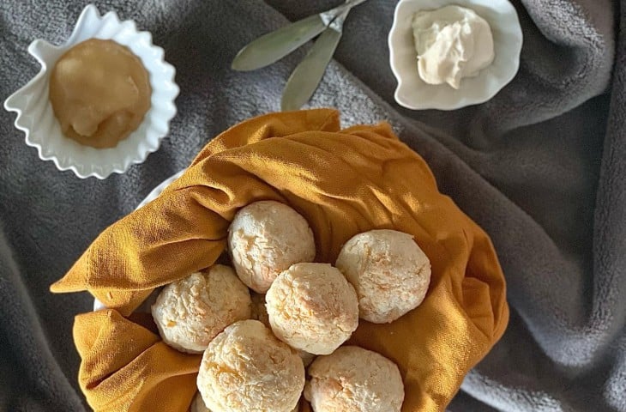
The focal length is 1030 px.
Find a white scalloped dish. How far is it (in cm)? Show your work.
Position in the image: (49, 124)
Edge pixels: (39, 154), (159, 47)
Span in pixels = √((159 - 39)² + (154 - 47)²) = 161 px
Real span ≈ 9.8 cm
Distance from the camera = focal length · real span / span in pixels = 1030 · 9.8 / 161 = 62.7 cm
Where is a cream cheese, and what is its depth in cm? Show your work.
Position in the image: (451, 45)
Edge pixels: (413, 38), (493, 51)
Span in pixels = √((493 - 413)² + (51 - 38)²) = 81 px
Real span ≈ 4.9 cm
Distance from the camera = focal length · real span / span in pixels = 1030 · 4.9 / 81 = 62.3 cm
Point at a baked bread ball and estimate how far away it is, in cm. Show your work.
Position in the image: (200, 308)
Edge pixels: (159, 331), (243, 283)
Span in pixels = √((243 - 159)² + (331 - 283)²) = 97 px
Real span ≈ 5.0 cm
Distance from the camera = focal length · real span / span in pixels = 1030 · 5.0 / 97 = 53.1 cm
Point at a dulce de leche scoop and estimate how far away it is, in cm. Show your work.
Position in the image: (99, 93)
Edge pixels: (98, 39), (99, 148)
Span in pixels = √((99 - 98)² + (148 - 39)²) = 109 px
Real span ≈ 6.6 cm
Distance from the camera = focal length · real span / span in pixels = 1030 · 6.6 / 109 = 62.4 cm
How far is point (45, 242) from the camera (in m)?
0.666
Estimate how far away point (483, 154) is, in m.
0.670
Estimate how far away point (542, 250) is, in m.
0.654
